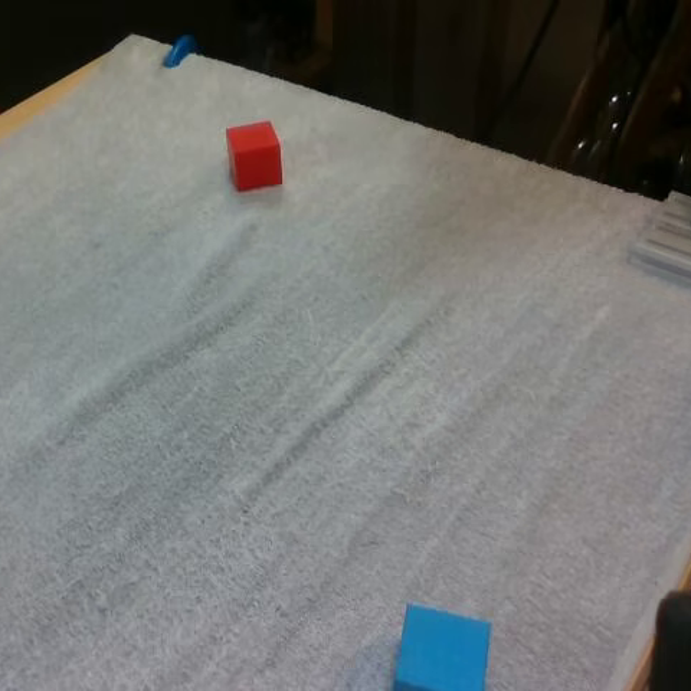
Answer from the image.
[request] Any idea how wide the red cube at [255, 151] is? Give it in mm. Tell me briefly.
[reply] 37 mm or so.
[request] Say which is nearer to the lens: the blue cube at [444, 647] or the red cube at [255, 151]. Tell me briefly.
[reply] The blue cube, it seems.
